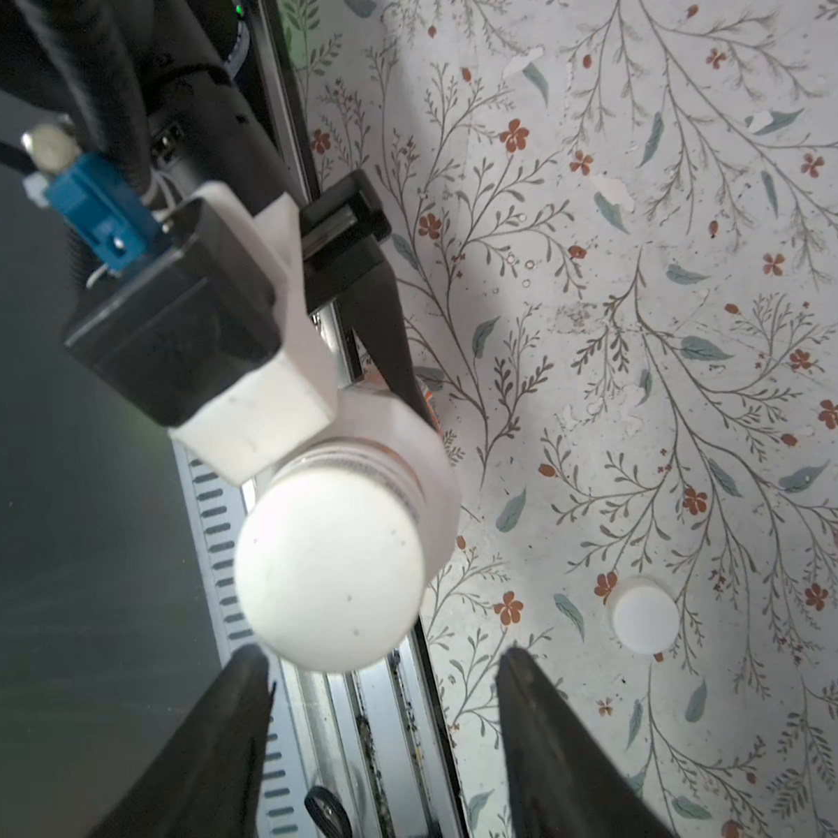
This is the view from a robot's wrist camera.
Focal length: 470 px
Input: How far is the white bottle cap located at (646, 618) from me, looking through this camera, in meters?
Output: 0.283 m.
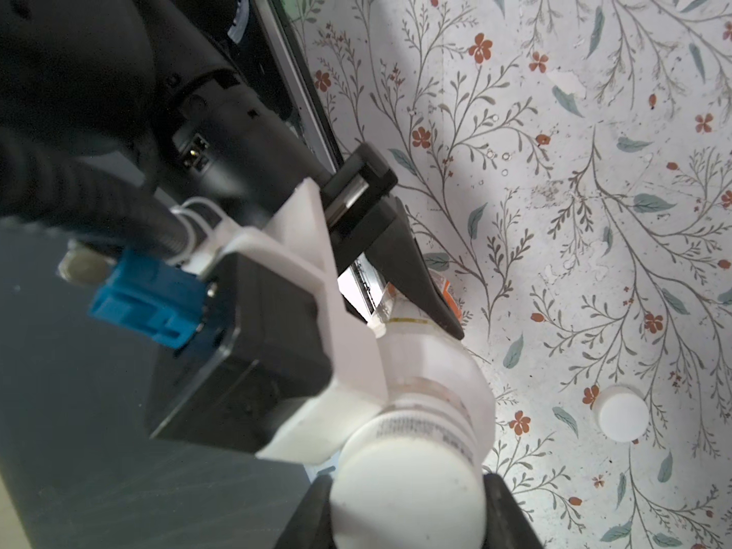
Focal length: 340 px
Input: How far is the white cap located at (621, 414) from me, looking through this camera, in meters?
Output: 0.275 m.
